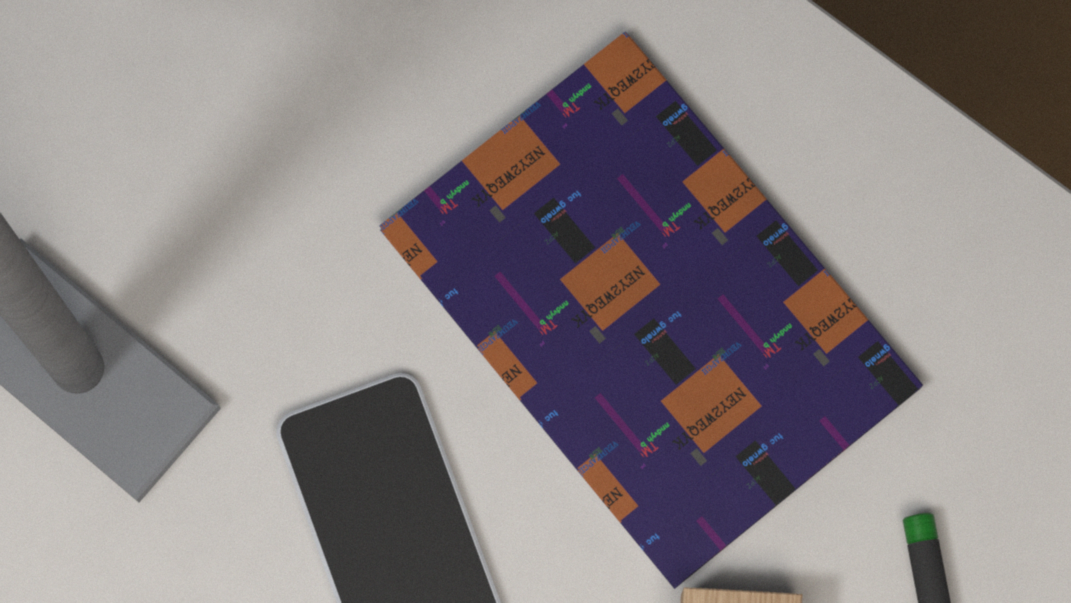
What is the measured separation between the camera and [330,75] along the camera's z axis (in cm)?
174.9

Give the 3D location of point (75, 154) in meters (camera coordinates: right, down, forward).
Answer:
(-0.224, -0.072, 1.741)

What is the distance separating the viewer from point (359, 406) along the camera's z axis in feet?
5.611

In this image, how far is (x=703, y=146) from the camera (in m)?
1.731

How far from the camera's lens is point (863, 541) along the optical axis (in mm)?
1707

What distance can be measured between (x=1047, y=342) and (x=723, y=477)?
172 mm

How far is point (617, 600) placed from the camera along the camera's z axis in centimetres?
170.1

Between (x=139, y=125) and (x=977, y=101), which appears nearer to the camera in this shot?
(x=139, y=125)

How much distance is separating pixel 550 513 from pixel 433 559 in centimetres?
6.1

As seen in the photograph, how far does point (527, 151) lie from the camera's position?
1.730m

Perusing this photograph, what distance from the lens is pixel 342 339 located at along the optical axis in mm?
1725

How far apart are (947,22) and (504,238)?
104.5 centimetres

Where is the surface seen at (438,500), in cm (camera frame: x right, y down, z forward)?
(-4.6, 9.5, 170.2)

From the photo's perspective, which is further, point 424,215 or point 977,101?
point 977,101

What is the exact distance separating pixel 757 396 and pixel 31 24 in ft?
1.313

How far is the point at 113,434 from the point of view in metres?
1.701

